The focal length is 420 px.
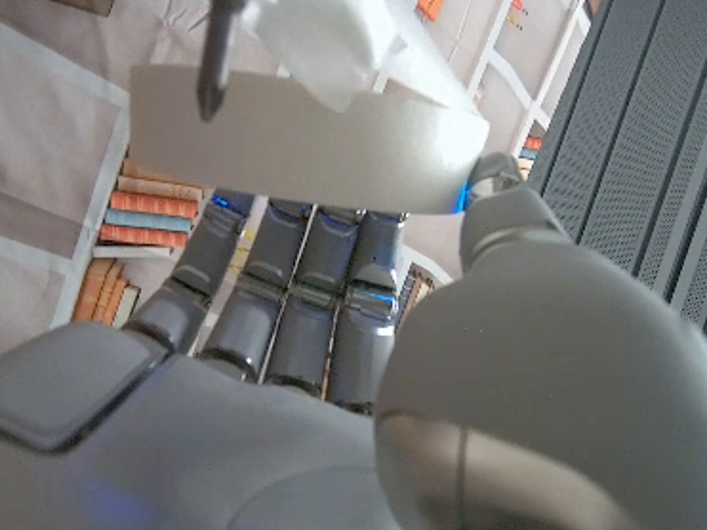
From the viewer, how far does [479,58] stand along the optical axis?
735 millimetres

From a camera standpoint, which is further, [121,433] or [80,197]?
[80,197]

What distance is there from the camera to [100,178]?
47.4cm

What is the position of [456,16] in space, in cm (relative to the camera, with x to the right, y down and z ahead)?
(15.6, -35.6, 69.9)

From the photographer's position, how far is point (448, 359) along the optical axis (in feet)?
0.177

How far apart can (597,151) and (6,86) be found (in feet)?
5.579

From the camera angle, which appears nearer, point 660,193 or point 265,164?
point 265,164

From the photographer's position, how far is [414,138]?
100mm

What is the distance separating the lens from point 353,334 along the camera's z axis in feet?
0.396

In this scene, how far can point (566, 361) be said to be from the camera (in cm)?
5.1

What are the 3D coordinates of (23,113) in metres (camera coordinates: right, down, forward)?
(-0.354, -0.150, 0.429)

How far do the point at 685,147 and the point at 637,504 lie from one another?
166.4 centimetres

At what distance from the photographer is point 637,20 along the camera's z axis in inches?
66.51

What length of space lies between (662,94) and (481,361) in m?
1.815

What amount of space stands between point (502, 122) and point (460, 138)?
2.434 feet

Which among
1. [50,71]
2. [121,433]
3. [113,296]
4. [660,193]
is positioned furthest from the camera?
[660,193]

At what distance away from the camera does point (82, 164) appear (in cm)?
46.4

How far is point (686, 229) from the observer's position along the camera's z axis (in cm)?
128.6

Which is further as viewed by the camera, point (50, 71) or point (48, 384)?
point (50, 71)

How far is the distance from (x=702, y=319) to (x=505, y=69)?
0.872 m

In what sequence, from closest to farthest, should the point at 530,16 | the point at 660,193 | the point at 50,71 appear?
the point at 50,71 < the point at 530,16 < the point at 660,193

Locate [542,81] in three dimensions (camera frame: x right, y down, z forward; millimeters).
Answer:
(334, -304, 817)
